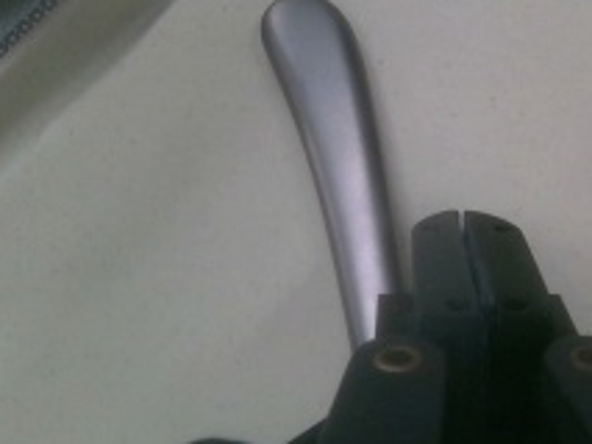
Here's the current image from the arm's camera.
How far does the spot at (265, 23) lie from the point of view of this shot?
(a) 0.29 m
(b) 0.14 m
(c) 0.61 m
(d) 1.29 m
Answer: b
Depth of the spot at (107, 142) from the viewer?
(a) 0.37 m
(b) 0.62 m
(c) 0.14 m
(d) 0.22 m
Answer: c
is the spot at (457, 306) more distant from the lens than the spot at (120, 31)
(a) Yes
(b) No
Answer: b
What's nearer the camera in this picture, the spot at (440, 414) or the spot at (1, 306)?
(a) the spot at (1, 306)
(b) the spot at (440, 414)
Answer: b
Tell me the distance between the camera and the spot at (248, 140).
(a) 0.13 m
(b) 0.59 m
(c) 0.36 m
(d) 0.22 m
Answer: a
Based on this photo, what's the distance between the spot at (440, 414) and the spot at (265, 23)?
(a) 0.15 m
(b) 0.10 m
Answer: b
